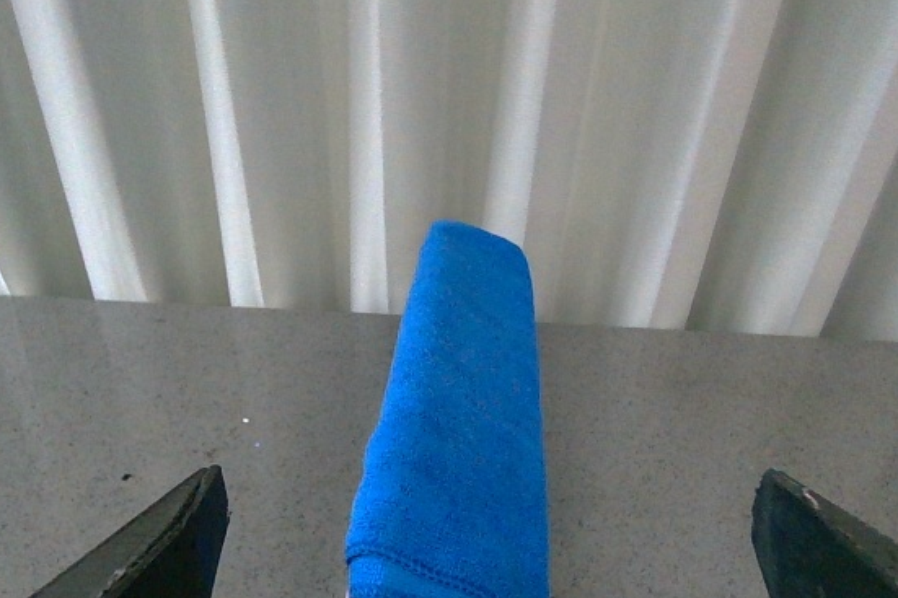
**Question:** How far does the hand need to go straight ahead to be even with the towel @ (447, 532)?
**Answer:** 14.5 cm

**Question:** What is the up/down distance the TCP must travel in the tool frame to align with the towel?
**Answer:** 15.3 cm down

